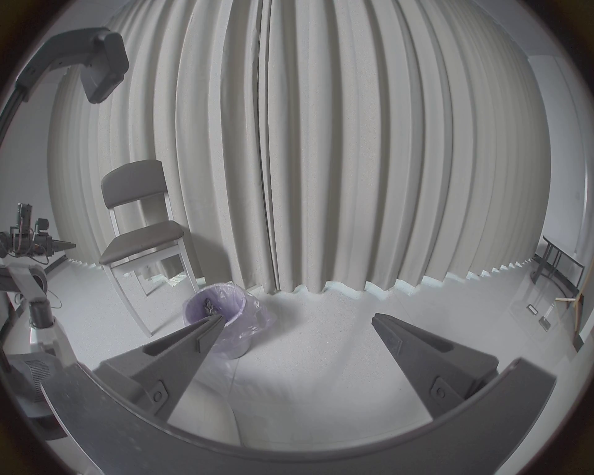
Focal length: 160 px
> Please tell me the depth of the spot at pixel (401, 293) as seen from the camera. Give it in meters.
0.802 m.
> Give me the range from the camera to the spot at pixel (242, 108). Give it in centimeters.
54.3 cm.
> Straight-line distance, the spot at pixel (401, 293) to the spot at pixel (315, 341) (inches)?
22.9 in.
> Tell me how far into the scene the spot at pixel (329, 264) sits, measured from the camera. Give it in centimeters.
85.3 cm.
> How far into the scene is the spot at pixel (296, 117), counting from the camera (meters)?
0.556 m.
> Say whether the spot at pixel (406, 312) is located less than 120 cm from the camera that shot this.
Yes.
